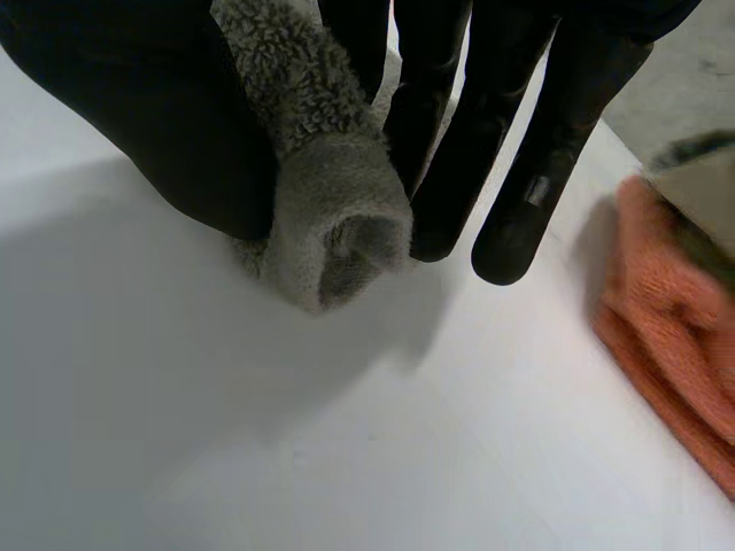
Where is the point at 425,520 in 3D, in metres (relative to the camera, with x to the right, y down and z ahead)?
(0.016, 0.063, 0.114)

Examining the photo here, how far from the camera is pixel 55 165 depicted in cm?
10.8

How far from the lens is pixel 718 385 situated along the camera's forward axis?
186 mm

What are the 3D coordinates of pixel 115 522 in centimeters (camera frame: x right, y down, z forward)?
(-4.3, 4.4, 7.8)

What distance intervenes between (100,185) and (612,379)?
218 millimetres

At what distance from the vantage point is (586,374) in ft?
0.65

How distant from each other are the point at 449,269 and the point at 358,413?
80mm

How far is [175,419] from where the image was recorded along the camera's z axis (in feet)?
0.30

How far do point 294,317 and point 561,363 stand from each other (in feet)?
0.41

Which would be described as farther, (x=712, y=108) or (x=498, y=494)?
(x=712, y=108)

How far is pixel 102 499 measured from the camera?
3.11 inches

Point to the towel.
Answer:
[334, 219]

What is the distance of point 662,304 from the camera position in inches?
7.39

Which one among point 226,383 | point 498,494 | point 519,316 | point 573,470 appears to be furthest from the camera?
point 519,316

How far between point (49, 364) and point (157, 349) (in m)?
0.02

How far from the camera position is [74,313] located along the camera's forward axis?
9.2 centimetres

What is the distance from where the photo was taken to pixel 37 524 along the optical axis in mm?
73

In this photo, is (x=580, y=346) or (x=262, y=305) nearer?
(x=262, y=305)
